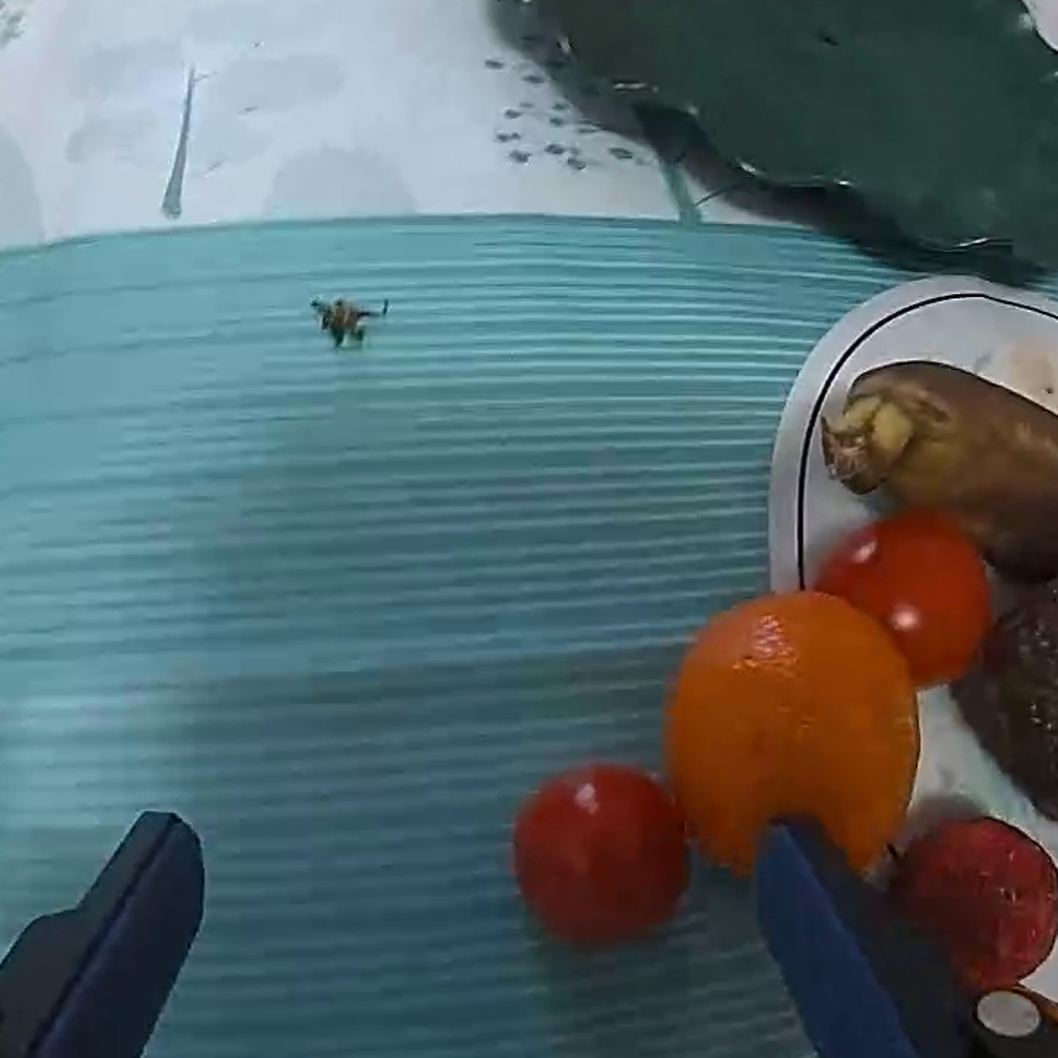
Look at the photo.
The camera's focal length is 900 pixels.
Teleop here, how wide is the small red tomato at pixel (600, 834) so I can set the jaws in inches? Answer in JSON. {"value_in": 1.0}
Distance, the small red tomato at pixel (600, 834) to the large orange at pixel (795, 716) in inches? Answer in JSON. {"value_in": 1.3}
